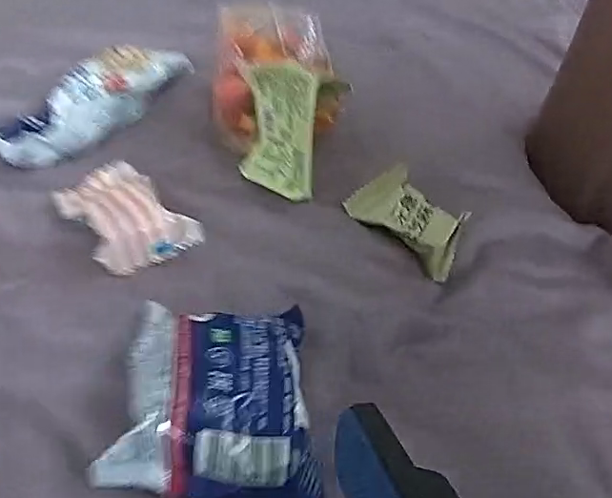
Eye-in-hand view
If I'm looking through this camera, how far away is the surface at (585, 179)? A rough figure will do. 13 in
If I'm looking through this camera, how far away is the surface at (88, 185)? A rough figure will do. 11 in
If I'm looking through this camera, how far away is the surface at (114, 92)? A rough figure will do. 13 in
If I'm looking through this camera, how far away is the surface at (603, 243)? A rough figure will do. 13 in
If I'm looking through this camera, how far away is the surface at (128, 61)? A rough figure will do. 14 in
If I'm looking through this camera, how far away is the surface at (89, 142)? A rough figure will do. 13 in
